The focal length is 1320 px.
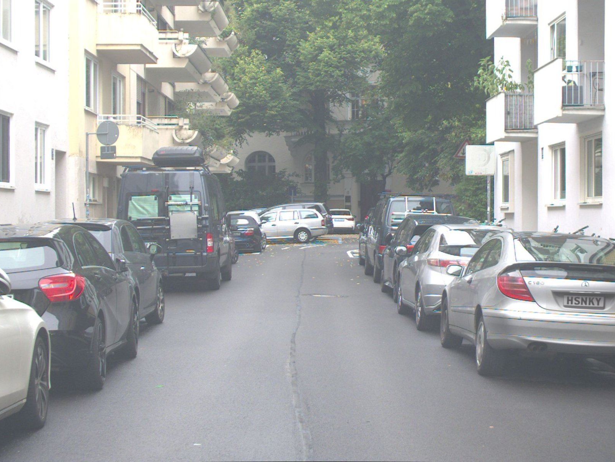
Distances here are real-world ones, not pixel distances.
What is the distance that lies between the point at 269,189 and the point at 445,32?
37302 mm

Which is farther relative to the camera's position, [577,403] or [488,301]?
[488,301]

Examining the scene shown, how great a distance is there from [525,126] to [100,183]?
1038 centimetres

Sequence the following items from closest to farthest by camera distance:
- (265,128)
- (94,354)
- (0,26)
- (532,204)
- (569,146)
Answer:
1. (94,354)
2. (0,26)
3. (569,146)
4. (532,204)
5. (265,128)

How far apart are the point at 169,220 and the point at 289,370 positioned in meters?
12.9

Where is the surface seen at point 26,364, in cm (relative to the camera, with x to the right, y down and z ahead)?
(-179, 85, 840)

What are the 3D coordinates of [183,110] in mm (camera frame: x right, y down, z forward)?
(-4845, -4674, 51484)

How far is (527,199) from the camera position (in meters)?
34.2

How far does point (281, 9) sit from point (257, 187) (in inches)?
484

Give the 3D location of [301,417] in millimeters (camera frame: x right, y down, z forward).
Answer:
(-49, 1385, 9894)

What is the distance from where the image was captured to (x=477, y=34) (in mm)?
46471

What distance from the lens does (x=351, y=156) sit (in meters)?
75.0

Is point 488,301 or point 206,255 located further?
point 206,255

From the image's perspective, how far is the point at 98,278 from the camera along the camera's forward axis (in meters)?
10.9

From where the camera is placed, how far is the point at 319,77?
70.0 metres

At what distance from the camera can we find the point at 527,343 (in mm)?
12232

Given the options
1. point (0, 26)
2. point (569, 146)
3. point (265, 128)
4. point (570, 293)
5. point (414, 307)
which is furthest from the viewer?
point (265, 128)

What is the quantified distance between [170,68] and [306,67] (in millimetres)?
29598

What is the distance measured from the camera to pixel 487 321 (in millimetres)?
13223

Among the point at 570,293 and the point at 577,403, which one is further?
the point at 570,293

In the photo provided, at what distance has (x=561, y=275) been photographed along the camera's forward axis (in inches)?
495

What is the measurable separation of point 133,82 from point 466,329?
25.7m

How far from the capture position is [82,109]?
104 ft
